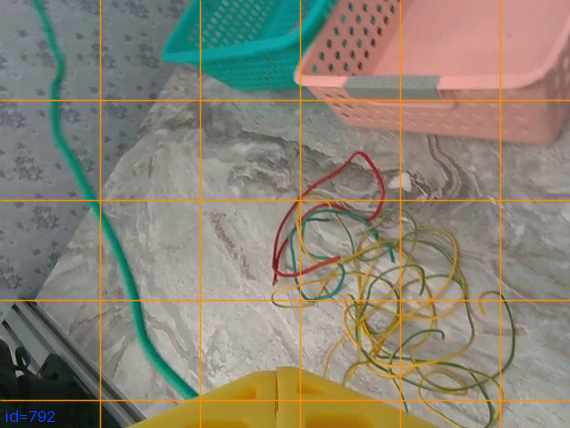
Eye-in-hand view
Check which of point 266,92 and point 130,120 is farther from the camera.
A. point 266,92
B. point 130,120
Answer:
B.
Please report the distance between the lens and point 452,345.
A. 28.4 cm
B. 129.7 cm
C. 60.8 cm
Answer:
A.
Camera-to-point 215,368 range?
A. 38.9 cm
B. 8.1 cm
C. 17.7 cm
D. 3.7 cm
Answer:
A.
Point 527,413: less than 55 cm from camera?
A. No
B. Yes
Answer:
B.
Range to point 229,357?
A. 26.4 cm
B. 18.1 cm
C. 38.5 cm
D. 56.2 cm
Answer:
C.
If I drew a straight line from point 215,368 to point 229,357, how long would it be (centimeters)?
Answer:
1.8 cm.
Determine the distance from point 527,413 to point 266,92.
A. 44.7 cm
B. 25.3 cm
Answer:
A.
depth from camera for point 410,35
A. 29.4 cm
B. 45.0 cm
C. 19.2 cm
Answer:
B.
